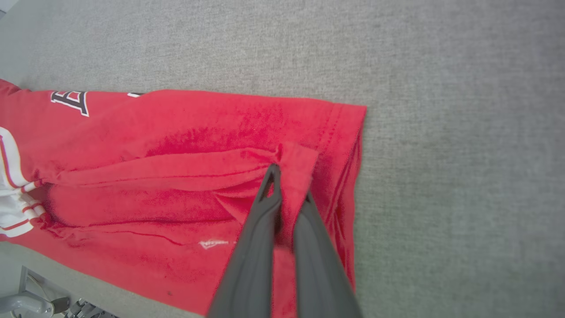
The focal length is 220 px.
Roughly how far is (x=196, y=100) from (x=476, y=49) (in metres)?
0.161

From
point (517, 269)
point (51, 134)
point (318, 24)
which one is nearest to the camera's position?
point (517, 269)

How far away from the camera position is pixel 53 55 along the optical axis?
0.243 meters

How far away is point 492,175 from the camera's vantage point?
0.324ft

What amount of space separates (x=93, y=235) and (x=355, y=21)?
0.812 feet

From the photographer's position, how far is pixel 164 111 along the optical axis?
0.147m

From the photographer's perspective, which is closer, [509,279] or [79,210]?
[509,279]

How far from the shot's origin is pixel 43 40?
0.264 metres

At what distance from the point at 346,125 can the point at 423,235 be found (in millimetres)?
67

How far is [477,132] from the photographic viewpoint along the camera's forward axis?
0.103 meters

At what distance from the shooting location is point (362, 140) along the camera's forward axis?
118 millimetres

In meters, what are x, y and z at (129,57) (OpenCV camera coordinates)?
(-0.135, -0.088, 0.189)

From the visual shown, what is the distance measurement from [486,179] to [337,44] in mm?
106

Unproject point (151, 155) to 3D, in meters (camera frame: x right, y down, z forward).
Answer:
(-0.093, -0.001, 0.153)

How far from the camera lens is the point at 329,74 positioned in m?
0.128

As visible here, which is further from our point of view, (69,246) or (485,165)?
(69,246)

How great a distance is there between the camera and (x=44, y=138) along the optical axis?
204mm

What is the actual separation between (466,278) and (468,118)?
78mm

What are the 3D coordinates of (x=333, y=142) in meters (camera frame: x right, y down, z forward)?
(0.028, -0.007, 0.115)

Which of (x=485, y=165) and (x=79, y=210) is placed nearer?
(x=485, y=165)

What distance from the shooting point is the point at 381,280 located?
0.110 meters

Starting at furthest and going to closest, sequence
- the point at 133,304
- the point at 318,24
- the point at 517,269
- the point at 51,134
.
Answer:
the point at 51,134, the point at 133,304, the point at 318,24, the point at 517,269

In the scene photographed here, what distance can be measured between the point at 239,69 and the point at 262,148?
0.061m
